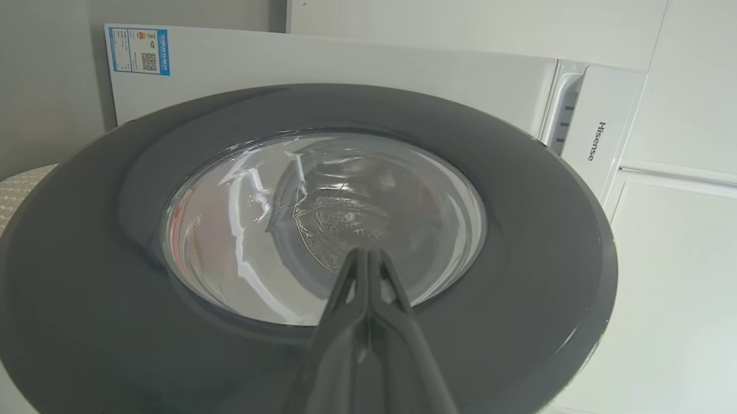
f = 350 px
Query: Compute the depth of pixel (115, 32) in camera coordinates. I need it in metres. Round it. Reply in plain English.
Result: It's roughly 0.50 m from the lens.
Query: How far are pixel (198, 74) and pixel (198, 55) from each other? I need it in metres. Round it. Reply in plain English.
Result: roughly 0.03 m
Query: Estimate depth: pixel (579, 85). I need it in metres. Round it. Reply in plain English.
Result: The camera is 0.38 m from pixel (579, 85).
